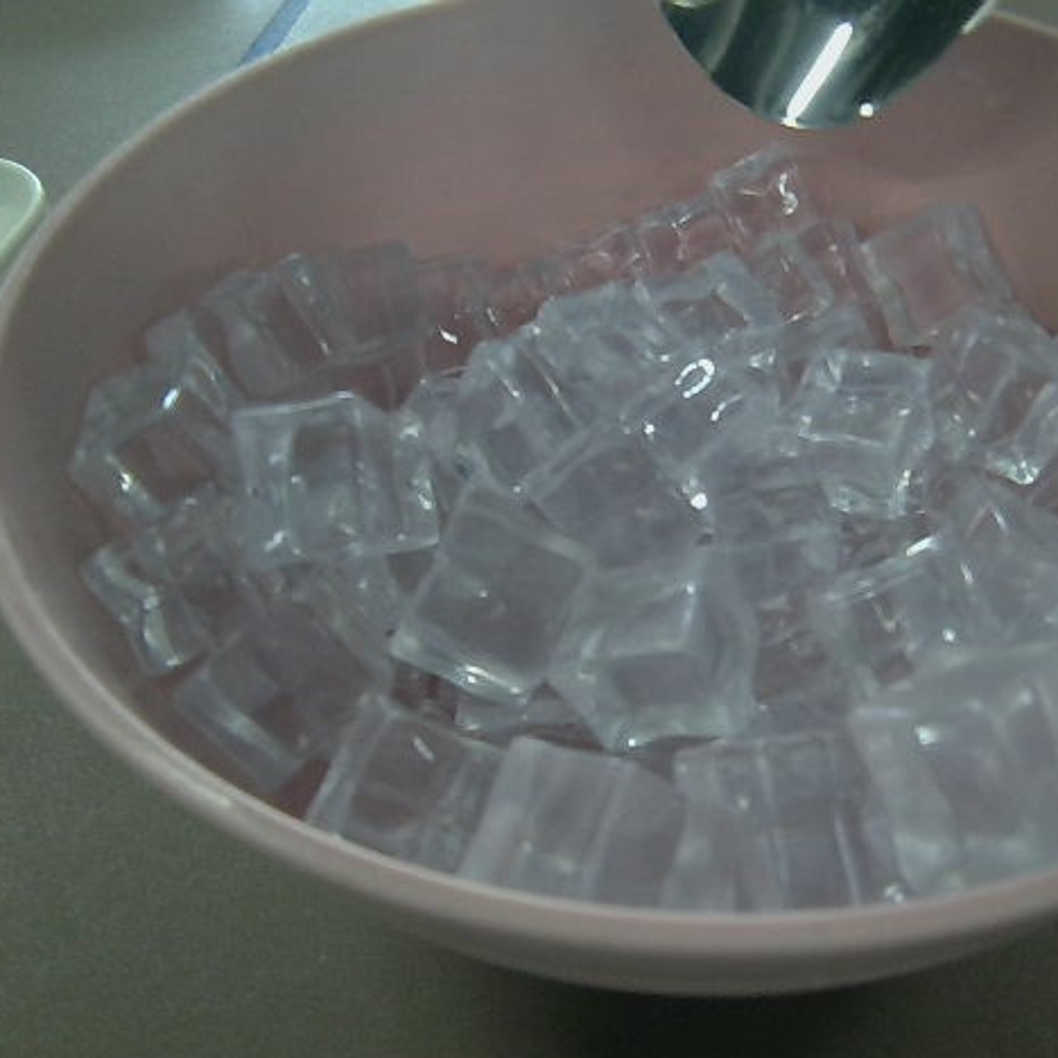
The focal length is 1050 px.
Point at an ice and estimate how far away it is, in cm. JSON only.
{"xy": [699, 588], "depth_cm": 16.4}
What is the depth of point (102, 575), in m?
0.144
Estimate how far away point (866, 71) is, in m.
0.193
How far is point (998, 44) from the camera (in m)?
0.197
